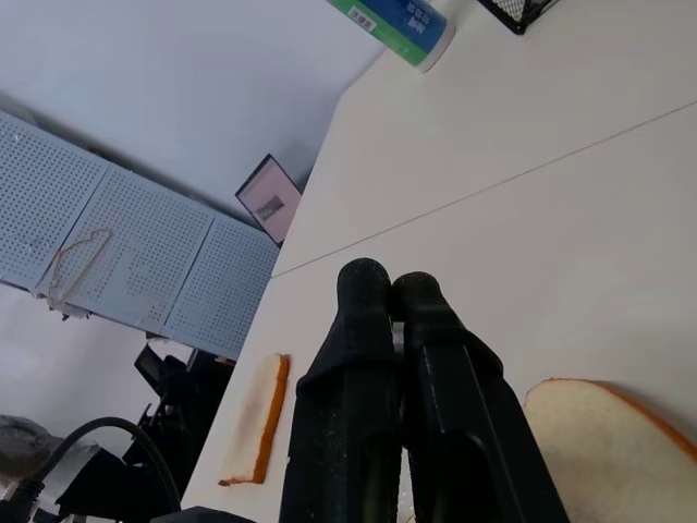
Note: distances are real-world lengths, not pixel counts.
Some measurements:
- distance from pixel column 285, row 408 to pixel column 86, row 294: 1207 millimetres
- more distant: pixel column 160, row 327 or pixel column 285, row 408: pixel column 160, row 327
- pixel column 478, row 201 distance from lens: 297 millimetres
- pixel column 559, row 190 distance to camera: 237 millimetres
